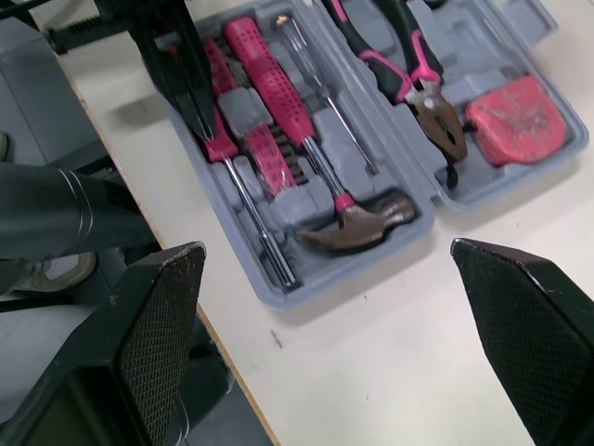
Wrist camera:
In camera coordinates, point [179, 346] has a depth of 8 cm.
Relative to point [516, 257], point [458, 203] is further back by 15 cm.
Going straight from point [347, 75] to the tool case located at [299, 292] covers 15 cm.
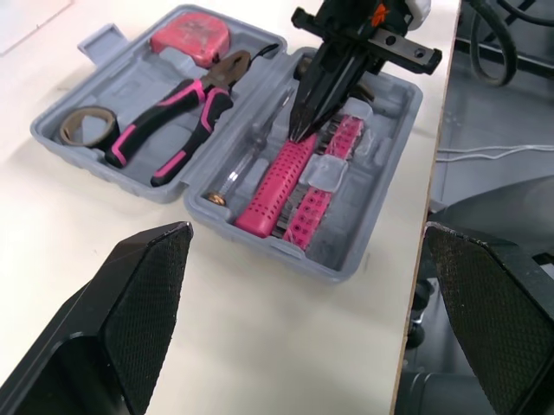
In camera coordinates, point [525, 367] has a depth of 6 cm.
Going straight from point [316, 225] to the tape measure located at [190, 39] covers 21 cm.
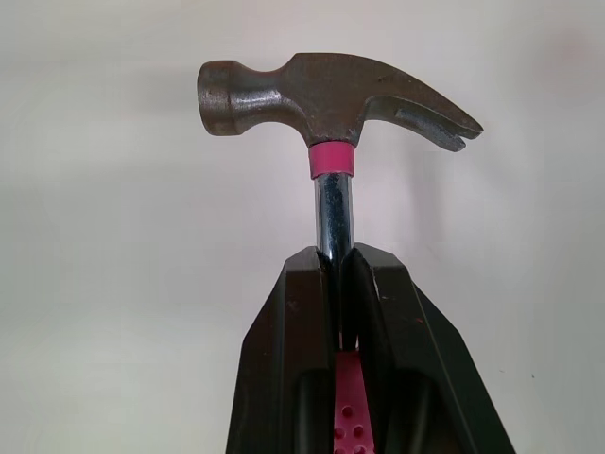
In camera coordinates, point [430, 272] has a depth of 16 cm.
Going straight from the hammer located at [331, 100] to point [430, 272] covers 9 cm.
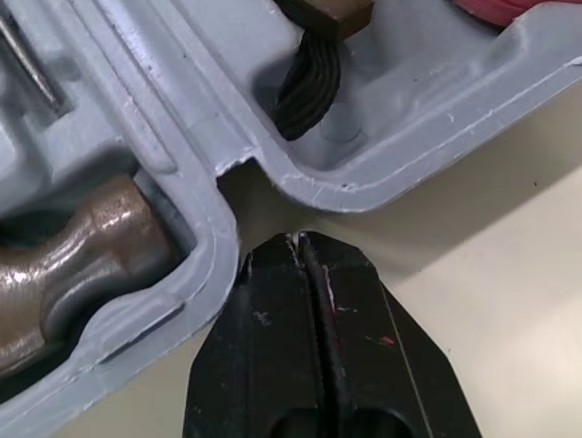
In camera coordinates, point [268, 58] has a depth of 9 cm.
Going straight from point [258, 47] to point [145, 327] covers 5 cm.
